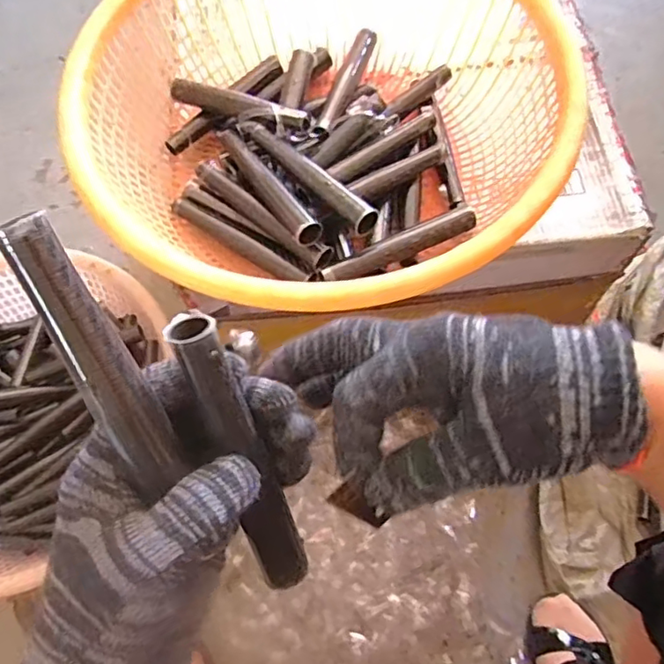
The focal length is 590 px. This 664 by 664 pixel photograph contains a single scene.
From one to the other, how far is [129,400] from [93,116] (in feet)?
1.16

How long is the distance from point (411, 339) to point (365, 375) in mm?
24

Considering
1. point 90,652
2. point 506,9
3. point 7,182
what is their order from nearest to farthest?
point 90,652 < point 506,9 < point 7,182

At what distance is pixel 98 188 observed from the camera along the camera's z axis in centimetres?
42.9

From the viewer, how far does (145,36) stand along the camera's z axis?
53.9cm

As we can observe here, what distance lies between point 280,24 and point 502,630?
0.71m

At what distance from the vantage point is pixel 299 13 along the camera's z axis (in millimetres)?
604

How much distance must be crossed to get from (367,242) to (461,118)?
17.9cm

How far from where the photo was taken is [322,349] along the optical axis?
0.913ft

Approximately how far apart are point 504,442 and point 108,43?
0.47 metres

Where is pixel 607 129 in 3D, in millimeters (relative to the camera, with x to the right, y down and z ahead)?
(273, -202, 584)

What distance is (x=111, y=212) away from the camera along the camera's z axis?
16.45 inches

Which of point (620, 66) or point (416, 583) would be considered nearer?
point (416, 583)

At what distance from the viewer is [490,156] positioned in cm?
55.3

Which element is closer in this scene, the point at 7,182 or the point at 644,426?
the point at 644,426

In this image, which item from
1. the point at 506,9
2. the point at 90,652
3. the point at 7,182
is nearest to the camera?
the point at 90,652

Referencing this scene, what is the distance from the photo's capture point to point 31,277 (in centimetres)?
19.5

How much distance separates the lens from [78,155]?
1.466 feet

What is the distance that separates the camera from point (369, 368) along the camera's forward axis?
0.795ft

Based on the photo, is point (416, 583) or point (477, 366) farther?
point (416, 583)

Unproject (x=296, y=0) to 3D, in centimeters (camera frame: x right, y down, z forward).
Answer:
(-3.6, -33.6, 59.6)

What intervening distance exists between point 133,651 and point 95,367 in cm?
10.3

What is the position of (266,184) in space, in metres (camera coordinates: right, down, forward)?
(-0.057, -0.129, 0.514)
